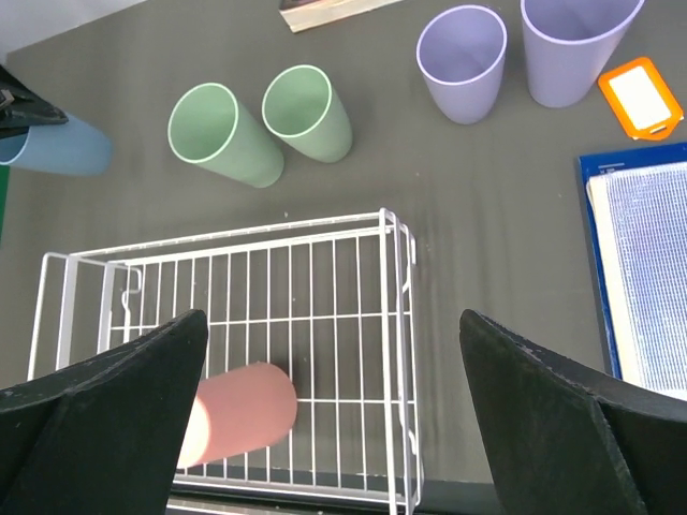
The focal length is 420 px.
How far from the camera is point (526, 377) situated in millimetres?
97

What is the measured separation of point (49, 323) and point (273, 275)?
39.2 centimetres

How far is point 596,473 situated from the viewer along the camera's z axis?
7.1 cm

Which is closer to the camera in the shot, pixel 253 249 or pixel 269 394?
pixel 269 394

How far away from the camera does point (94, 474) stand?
81mm

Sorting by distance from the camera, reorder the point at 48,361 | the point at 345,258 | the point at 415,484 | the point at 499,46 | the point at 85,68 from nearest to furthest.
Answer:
the point at 499,46 < the point at 415,484 < the point at 345,258 < the point at 48,361 < the point at 85,68

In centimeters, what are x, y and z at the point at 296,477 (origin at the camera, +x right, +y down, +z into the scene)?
(-5.2, 24.4, 47.0)

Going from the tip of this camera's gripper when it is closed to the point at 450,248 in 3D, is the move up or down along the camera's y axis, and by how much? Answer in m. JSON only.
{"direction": "up", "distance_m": 0.034}

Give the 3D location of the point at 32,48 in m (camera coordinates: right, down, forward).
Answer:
(-0.571, -0.390, 0.765)

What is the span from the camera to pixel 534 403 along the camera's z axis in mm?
93

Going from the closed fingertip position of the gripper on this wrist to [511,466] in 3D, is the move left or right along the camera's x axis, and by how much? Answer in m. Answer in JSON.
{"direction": "right", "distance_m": 0.046}

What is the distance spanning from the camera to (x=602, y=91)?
1.386 feet

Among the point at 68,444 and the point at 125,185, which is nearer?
the point at 68,444

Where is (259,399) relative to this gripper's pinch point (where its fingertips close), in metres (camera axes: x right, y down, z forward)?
(-0.072, 0.105, 0.230)

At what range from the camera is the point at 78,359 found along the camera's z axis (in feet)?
1.998

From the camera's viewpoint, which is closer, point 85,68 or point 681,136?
point 681,136

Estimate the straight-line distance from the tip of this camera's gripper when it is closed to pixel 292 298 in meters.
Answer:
0.363

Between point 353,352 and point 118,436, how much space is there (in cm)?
39.2

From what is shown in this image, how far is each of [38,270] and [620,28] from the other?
0.806 m

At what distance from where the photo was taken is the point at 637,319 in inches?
14.59

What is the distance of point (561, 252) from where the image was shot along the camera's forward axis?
1.361 feet

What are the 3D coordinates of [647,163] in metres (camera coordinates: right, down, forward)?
(0.287, -0.092, 0.392)

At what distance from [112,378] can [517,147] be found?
0.452 meters

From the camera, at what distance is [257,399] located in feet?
1.240

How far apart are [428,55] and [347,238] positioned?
0.690 feet

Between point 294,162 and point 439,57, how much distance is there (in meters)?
0.214

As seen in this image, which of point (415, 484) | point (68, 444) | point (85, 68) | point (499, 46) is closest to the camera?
point (68, 444)
